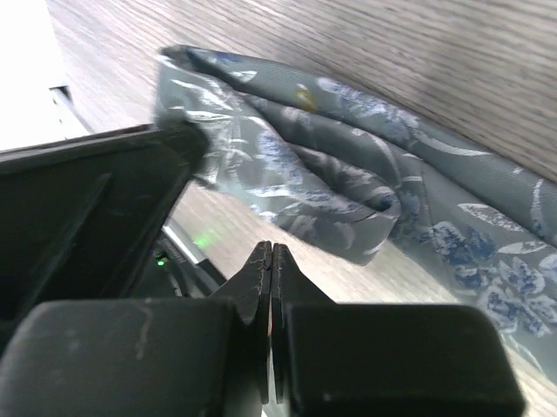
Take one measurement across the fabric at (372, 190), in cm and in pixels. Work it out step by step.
Real size ≈ 5.0 cm
Endpoints: (337, 254), (415, 114)
Size in pixels = sqrt((415 - 337)^2 + (254 - 114)^2) = 160 px
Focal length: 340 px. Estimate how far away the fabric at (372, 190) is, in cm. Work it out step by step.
Depth = focal length * real size / size in pixels = 340 * 5.0 / 160 = 10.6 cm
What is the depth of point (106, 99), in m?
0.300
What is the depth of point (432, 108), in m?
0.098
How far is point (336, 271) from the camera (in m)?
0.161
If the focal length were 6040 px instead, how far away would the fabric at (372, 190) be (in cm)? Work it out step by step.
Depth = focal length * real size / size in pixels = 6040 * 5.0 / 160 = 188.8 cm
